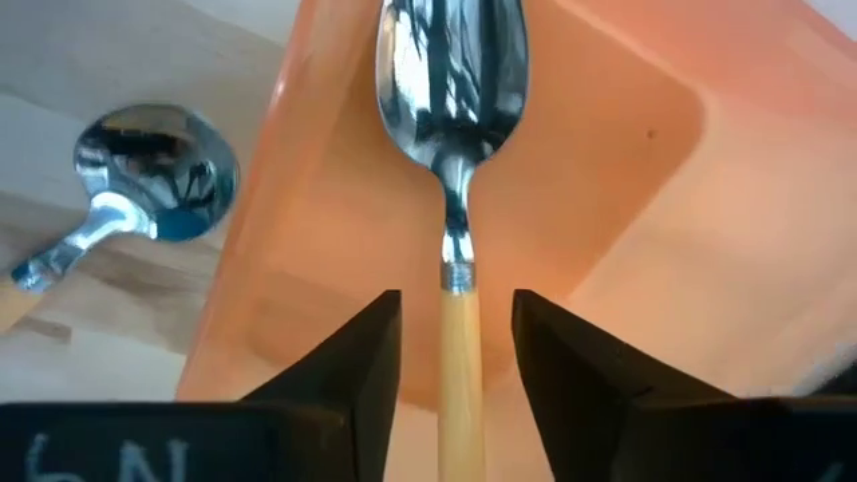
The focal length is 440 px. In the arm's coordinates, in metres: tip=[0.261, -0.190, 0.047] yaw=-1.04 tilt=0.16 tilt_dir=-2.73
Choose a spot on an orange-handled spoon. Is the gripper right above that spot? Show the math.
Orange-handled spoon: pixel (453, 201)
Where the gripper would land: (465, 283)
Error right in the image ≈ -0.004 m
Error up in the image ≈ 0.019 m
Image right, in the arm's axes = (cos(yaw), sin(yaw)) = (cos(-1.04), sin(-1.04)) = (0.506, -0.862)
Image up, in the arm's axes = (-sin(yaw), cos(yaw)) = (0.862, 0.506)
Move = error right × image right + error up × image up = -0.004 × (0.506, -0.862) + 0.019 × (0.862, 0.506) = (0.014, 0.013) m
Goal = tip + move = (0.261, -0.190) + (0.014, 0.013) = (0.275, -0.177) m
Length of the move = √(0.014² + 0.013²) = 0.019 m
Lined up (within 0.02 m)? 0.019 < 0.02, so yes
